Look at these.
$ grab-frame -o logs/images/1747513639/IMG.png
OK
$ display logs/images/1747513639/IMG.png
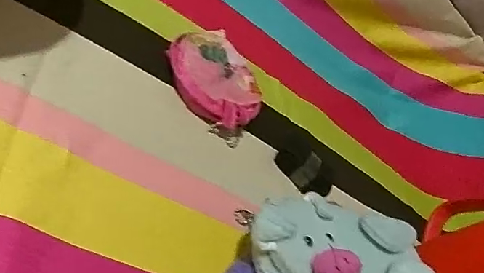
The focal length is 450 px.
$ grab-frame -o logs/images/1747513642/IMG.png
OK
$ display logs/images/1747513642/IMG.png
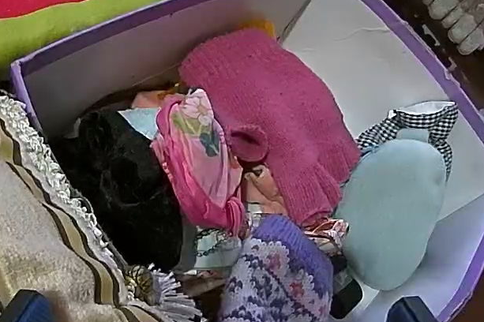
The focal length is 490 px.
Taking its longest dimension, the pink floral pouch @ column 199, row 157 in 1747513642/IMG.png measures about 8 cm.
